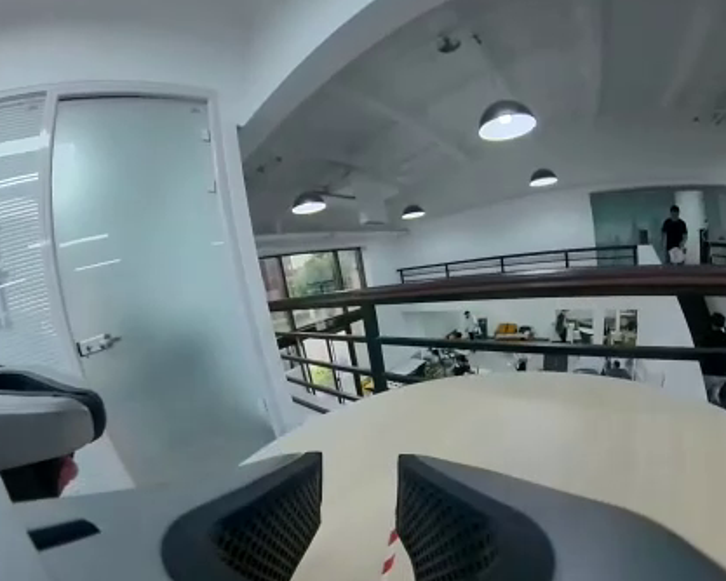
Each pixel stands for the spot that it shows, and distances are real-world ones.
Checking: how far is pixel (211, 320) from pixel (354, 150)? 4.46 metres.
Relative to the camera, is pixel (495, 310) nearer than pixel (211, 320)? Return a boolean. False
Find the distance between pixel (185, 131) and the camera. 1.33 metres.
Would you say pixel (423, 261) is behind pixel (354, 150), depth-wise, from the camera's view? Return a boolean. True
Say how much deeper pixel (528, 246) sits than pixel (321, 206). 1.75 metres.
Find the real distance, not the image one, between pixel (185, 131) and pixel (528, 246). 6.72 metres.
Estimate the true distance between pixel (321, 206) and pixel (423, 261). 4.18 metres.
